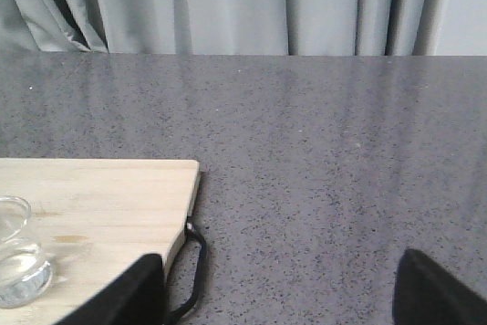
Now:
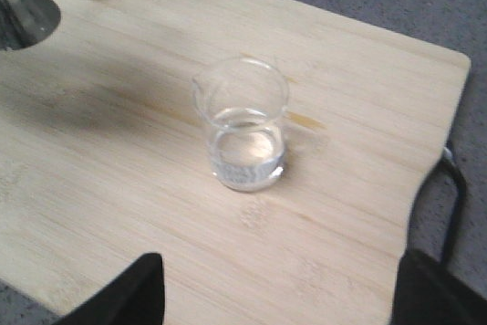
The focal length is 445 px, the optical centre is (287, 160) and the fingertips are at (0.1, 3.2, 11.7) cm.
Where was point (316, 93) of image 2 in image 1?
[78, 216]
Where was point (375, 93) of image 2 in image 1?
[128, 202]
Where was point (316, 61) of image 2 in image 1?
[77, 194]
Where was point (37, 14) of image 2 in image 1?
out of view
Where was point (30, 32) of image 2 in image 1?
out of view
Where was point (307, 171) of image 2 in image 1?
[75, 272]
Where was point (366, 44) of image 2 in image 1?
[117, 172]
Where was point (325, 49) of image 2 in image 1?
[83, 185]
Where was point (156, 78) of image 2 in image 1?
out of view
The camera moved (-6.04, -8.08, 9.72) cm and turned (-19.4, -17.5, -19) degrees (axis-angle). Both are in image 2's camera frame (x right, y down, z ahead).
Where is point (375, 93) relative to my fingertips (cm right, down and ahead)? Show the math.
Match in image 1: (128, 202)
Lens distortion: small
Without the rotation = (128, 202) rotated by (19.4, 17.5, 19) degrees = (286, 21)
Shift in x = 286 − 375 = -89 px
Pixels from centre = 286 − 287 = -1 px
Depth = (focal length × move right − pixels from centre × move ahead) / shift = (445 × (-6.04) − (-1) × 9.72) / (-89) = (-2687.8 − (-9.72)) / (-89) = -2678.08 / (-89) = 30.1 cm
Right of the camera = (x − centre x) × depth / focal length = (375 − 287) × 30.1 / 445 = 6.0 cm
Down from the camera = (y − centre y) × depth / focal length = (93 − 160) × 30.1 / 445 = -4.5 cm
From the fingertips = (right, down, depth) − fingertips = (6.0, -4.5, 30.1) − (0.1, 3.2, 11.7) = (5.9, -7.7, 18.4) cm
Between the fingers? no
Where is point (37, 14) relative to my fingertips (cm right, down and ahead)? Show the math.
Match in image 1: out of view, so can't triangulate
Depth ≈ 22.4 cm
Right of the camera ≈ -12.4 cm
Down from the camera ≈ -7.3 cm
From the fingertips = (right, down, depth) − fingertips = (-12.4, -7.3, 22.4) − (0.1, 3.2, 11.7) = (-12.5, -10.5, 10.7) cm
Between the fingers? no
